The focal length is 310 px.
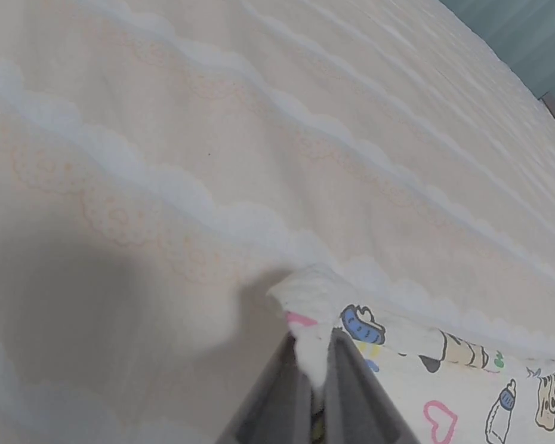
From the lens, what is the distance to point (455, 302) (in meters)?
0.151

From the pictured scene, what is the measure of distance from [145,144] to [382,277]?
4.47 inches

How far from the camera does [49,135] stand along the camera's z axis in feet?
0.306

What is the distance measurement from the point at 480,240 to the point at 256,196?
16.6 centimetres

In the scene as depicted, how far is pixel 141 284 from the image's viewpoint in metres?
0.092

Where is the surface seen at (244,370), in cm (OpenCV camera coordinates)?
(-1.1, 4.6, 9.4)

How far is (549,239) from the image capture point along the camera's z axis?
272mm

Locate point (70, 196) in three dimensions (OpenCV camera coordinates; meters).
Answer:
(-0.067, -0.006, 0.091)

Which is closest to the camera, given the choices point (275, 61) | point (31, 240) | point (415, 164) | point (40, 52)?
point (31, 240)

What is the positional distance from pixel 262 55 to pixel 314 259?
0.400 feet

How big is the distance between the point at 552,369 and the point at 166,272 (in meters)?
0.249

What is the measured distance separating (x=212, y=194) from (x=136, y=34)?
0.093 meters

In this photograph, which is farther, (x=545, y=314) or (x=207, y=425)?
(x=545, y=314)

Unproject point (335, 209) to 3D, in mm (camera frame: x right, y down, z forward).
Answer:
(26, -6, 140)

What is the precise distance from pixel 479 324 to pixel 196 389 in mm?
153

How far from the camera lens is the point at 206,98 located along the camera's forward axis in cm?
13.2

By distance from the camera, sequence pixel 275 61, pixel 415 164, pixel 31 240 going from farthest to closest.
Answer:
pixel 415 164, pixel 275 61, pixel 31 240

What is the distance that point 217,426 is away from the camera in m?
0.083

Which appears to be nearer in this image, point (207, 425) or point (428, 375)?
point (207, 425)

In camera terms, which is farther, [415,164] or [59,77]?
[415,164]

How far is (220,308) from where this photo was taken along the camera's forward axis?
99mm

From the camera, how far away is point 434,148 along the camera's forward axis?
0.706 feet

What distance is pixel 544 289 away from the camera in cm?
21.4
